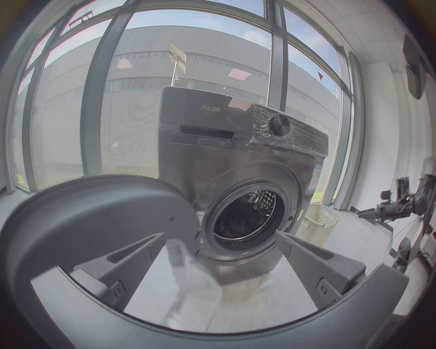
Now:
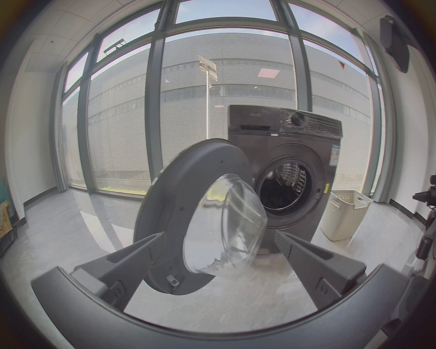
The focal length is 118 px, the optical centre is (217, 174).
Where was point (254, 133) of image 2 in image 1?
[206, 143]
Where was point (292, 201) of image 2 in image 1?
[257, 228]
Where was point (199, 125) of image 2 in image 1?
[147, 121]
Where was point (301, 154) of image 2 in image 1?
[276, 177]
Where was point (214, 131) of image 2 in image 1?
hidden
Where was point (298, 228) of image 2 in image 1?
[262, 258]
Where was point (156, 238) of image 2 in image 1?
on the gripper
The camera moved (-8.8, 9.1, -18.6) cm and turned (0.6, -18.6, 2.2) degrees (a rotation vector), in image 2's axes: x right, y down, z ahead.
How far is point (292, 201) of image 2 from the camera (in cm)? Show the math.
In image 1: (257, 228)
Lens distortion: too large to triangulate
Estimated depth ≈ 61.6 cm
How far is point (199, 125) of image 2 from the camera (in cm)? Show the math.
In image 1: (147, 121)
Lens distortion: too large to triangulate
Estimated depth ≈ 107.0 cm
